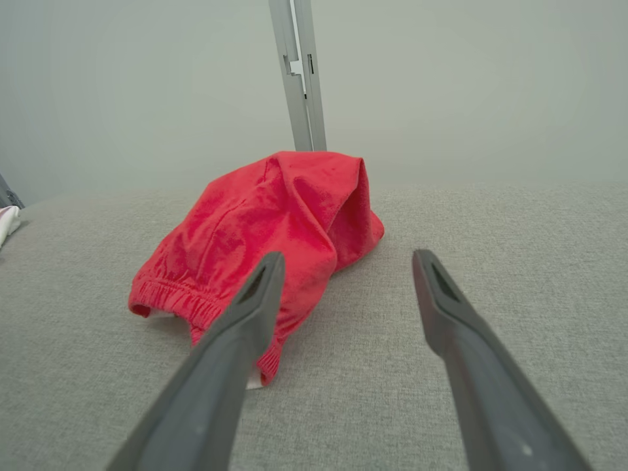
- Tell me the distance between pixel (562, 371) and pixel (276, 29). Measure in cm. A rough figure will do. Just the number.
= 67
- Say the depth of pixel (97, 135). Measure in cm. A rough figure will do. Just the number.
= 84
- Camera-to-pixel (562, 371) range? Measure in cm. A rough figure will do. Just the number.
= 17
